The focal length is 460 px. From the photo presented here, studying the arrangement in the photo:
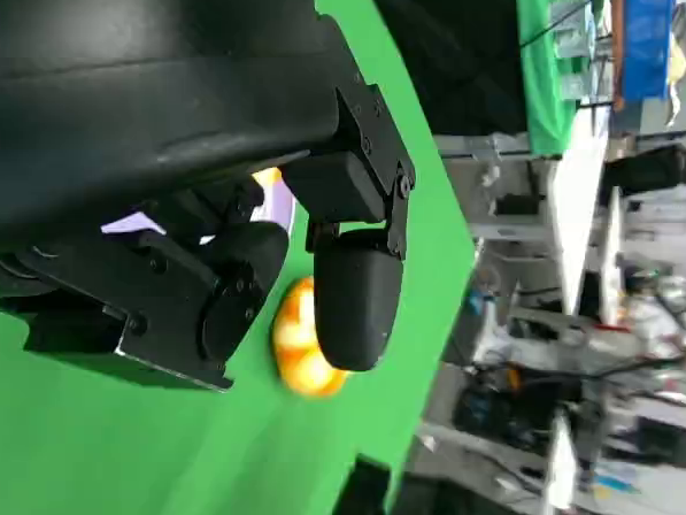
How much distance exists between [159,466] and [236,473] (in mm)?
74

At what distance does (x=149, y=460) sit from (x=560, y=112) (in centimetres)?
89.7

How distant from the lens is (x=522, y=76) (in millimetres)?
839

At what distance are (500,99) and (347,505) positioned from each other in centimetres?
81.3

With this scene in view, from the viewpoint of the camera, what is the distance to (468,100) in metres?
0.914

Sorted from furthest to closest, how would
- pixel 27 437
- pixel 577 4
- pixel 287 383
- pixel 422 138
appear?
1. pixel 577 4
2. pixel 422 138
3. pixel 287 383
4. pixel 27 437

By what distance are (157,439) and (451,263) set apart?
491mm

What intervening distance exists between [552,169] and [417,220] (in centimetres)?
62.2

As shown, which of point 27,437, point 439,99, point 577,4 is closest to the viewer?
point 27,437

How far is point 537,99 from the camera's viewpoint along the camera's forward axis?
849mm

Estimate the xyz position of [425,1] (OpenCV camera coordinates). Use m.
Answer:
(0.146, -0.455, 0.798)

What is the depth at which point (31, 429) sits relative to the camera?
9.50 inches

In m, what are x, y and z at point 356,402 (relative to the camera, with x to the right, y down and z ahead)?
(0.015, 0.159, 0.491)

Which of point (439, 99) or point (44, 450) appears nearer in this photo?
point (44, 450)

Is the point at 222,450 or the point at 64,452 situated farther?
the point at 222,450

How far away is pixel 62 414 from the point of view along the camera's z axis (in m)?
0.254

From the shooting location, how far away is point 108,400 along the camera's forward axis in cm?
27.5

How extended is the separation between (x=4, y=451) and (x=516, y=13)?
877mm

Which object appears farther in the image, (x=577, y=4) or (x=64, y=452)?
(x=577, y=4)

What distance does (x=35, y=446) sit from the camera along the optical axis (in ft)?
0.796

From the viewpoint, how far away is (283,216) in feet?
1.225

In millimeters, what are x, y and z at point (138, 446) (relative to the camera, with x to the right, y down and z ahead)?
(-132, 123, 290)

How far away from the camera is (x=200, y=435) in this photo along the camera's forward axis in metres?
0.329
